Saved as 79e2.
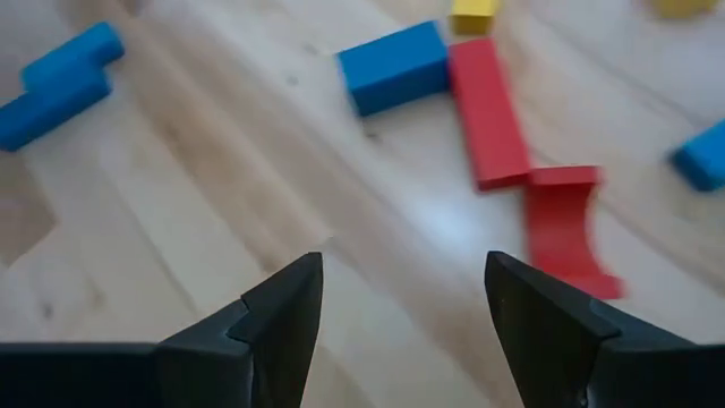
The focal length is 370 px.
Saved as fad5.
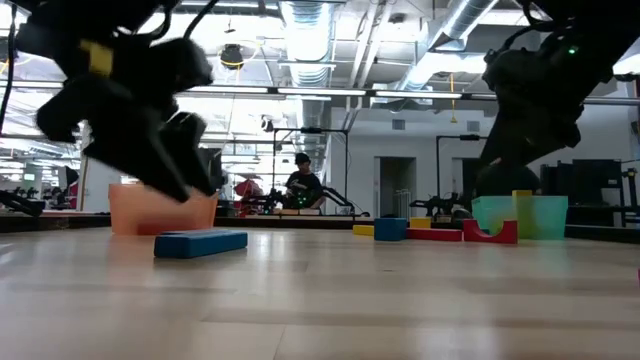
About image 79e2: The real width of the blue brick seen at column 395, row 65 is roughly 39 mm.
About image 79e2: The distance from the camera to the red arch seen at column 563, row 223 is 177 mm.
